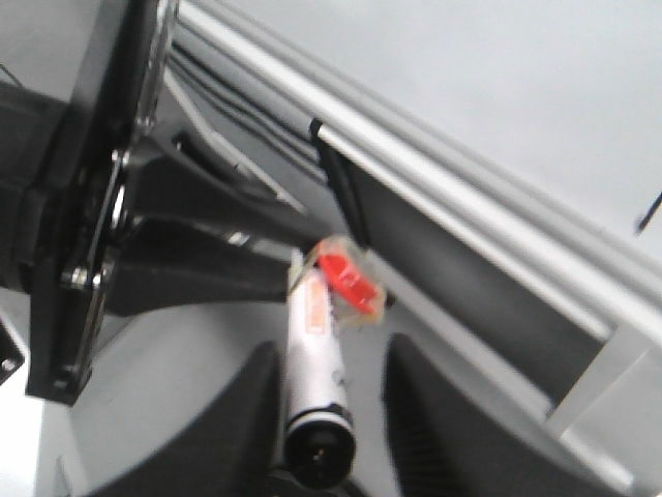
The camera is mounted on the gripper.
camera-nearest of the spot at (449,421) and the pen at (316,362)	The spot at (449,421).
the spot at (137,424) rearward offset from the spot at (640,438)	28.0 in.
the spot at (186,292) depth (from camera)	7.0 in.
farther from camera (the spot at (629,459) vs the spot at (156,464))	The spot at (629,459).
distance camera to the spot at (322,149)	20.0 in.
